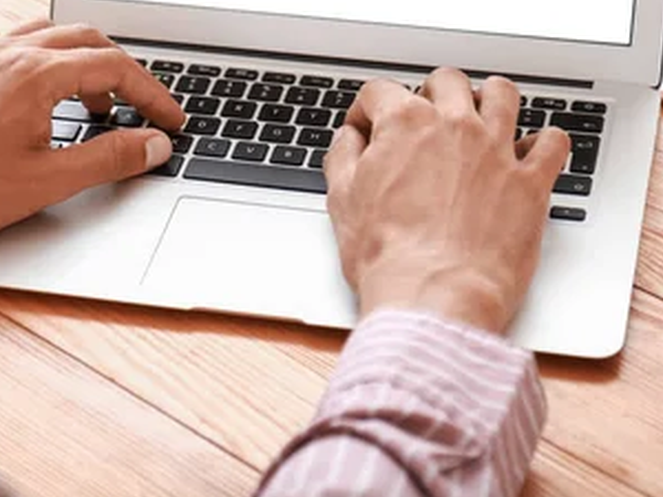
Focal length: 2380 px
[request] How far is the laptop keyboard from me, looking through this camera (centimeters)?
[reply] 126.2 centimetres
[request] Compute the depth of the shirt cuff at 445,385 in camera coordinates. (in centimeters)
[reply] 104.5 centimetres
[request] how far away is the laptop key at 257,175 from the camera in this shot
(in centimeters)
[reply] 123.1 centimetres
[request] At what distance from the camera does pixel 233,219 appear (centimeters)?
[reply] 120.8 centimetres
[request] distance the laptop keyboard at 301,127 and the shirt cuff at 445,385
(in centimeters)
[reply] 25.1 centimetres
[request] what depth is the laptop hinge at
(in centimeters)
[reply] 131.2 centimetres
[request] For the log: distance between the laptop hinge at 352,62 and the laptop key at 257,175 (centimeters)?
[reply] 11.4 centimetres
